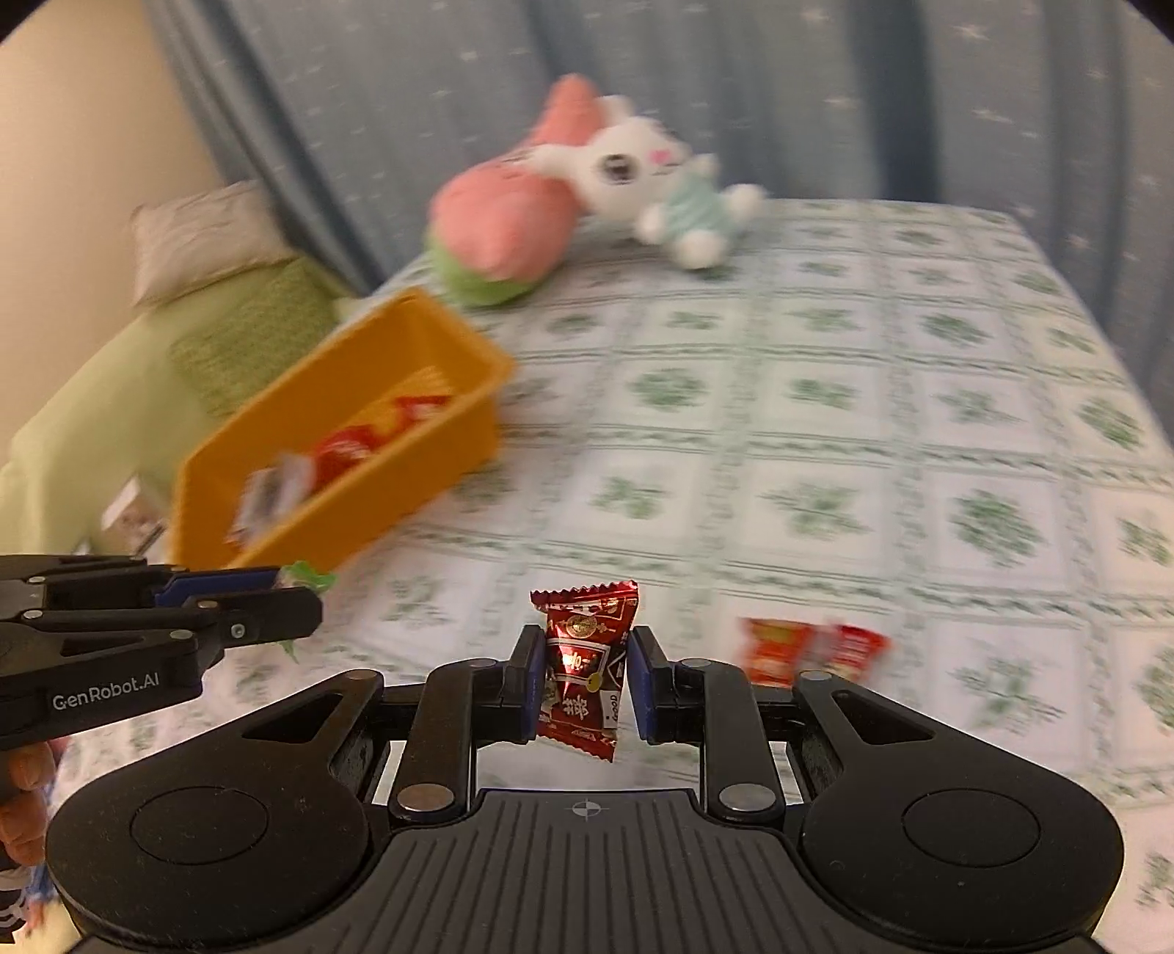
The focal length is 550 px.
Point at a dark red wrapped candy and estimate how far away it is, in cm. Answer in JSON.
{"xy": [587, 660], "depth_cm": 13.6}
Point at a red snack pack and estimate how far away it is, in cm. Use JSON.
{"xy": [854, 649], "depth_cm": 19.3}
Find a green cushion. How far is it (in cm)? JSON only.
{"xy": [242, 336], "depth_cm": 104.5}
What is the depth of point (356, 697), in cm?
8.0
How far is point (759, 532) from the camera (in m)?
0.263
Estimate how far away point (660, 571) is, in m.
0.266
